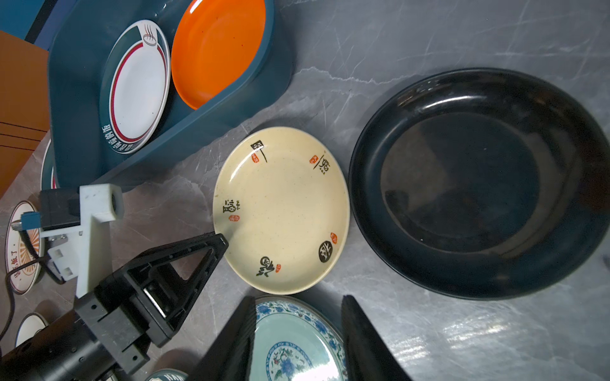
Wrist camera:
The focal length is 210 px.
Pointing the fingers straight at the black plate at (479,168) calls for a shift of 13.2 centimeters right and 2.8 centimeters up.
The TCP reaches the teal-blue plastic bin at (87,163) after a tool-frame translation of 30.8 centimeters left, 2.9 centimeters down and 23.8 centimeters forward.
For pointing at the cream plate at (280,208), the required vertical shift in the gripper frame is down.
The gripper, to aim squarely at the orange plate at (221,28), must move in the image up.
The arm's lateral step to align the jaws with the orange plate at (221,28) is 9.1 centimeters left.
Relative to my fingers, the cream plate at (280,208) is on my left.
